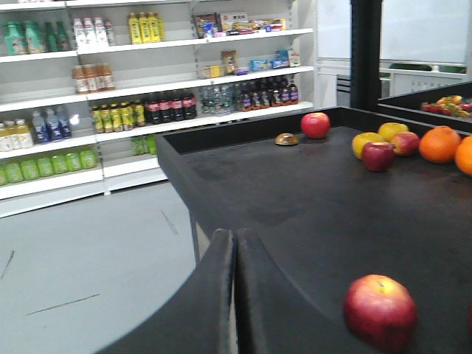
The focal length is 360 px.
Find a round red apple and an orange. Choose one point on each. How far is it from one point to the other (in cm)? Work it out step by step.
Round red apple: pixel (315, 125), depth ≈ 120.1 cm
Orange: pixel (439, 143), depth ≈ 91.4 cm
Difference across the image ≈ 25.7 cm
Depth difference = 120.1 - 91.4 = 28.7 cm
Total distance = √(difference across the image² + depth difference²) = √(25.7² + 28.7²) = 38.5 cm
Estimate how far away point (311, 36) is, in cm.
312.7
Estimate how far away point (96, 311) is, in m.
1.513
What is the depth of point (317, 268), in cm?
57.1
